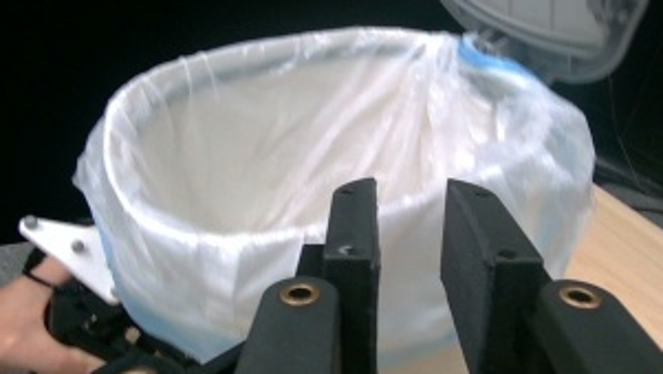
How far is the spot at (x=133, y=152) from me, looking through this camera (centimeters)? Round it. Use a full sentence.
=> Looking through the camera, the spot at (x=133, y=152) is about 23 centimeters away.
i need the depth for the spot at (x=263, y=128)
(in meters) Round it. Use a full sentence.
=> Looking through the camera, the spot at (x=263, y=128) is about 0.33 meters away.
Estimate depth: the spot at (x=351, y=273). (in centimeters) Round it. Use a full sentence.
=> The z-distance from the camera to the spot at (x=351, y=273) is 7 centimeters.
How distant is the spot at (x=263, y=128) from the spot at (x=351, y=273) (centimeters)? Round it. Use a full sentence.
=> distance from the spot at (x=351, y=273) to the spot at (x=263, y=128) is roughly 26 centimeters
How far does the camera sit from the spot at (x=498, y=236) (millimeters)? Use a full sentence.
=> The z-distance from the camera to the spot at (x=498, y=236) is 78 millimeters.
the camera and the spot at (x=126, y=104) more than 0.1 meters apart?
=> yes
